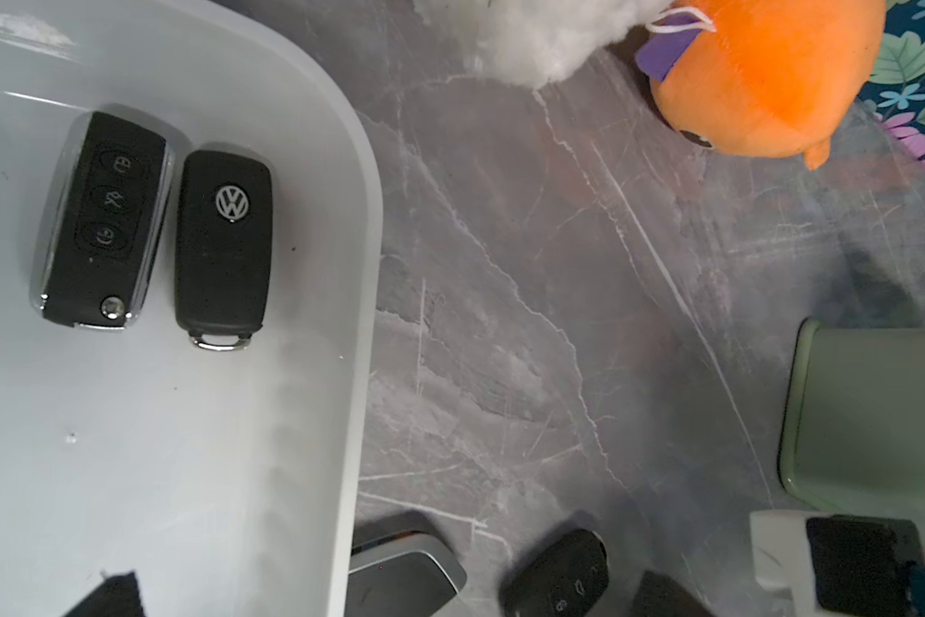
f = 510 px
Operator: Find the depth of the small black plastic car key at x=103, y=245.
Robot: Estimated at 0.169 m.
